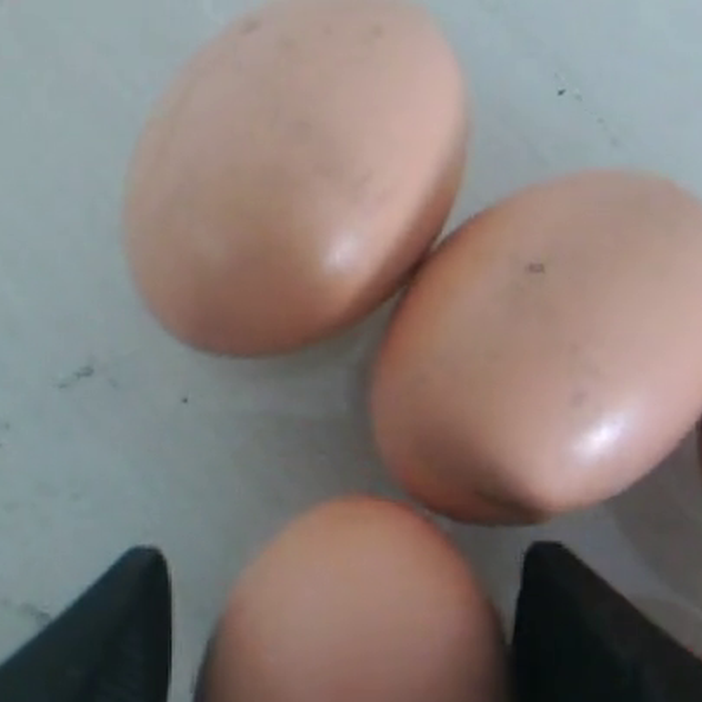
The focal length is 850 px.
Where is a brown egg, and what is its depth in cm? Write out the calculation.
Position in the image: (297, 169)
Edges: (130, 177), (460, 177)
Apparent size = 460 - 130 = 330 px
Actual size ≈ 4.4 cm
Depth = focal length * actual size / apparent size = 850 * 4.4 / 330 = 11.3 cm
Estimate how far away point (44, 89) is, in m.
0.145
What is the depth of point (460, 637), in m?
0.098
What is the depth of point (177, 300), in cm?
11.3
